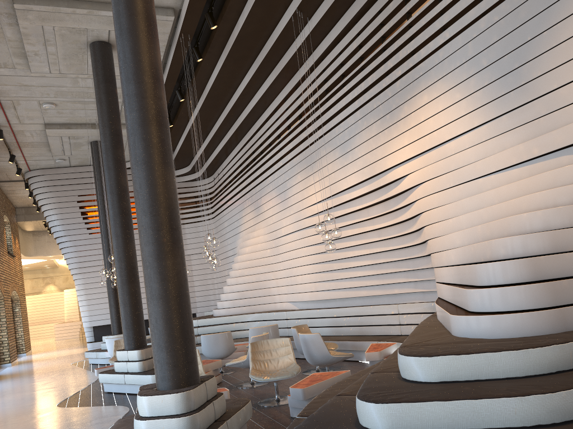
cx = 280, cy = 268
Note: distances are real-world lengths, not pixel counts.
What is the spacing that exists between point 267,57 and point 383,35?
278cm

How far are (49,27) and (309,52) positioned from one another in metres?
4.24

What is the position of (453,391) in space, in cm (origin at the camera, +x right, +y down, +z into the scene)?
(99, 71, 282)

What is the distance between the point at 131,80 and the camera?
4230 millimetres

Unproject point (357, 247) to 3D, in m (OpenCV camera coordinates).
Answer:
(1.32, -0.36, 8.49)

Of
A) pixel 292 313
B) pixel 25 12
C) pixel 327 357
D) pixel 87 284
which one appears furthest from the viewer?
pixel 87 284

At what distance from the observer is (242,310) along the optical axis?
38.3ft

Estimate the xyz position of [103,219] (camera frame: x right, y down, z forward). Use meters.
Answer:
(-4.80, -1.31, 13.34)

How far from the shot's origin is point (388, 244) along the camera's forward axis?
25.8ft

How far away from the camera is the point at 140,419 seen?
4.00 meters

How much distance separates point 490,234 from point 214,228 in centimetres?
1239

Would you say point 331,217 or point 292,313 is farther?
point 292,313

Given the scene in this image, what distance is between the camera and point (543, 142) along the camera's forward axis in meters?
4.46

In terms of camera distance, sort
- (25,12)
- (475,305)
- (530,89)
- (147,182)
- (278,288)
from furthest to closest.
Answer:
(278,288) > (25,12) > (530,89) > (147,182) > (475,305)

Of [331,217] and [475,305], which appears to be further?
[331,217]

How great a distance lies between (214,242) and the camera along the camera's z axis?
8273 mm

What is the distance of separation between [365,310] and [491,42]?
4913 mm

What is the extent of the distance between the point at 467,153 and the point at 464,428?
12.0ft

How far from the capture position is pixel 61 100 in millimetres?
10941

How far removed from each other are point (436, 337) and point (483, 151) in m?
2.44

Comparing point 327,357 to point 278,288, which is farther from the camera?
point 278,288

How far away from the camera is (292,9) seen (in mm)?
7555

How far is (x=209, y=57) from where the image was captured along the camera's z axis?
30.8 feet
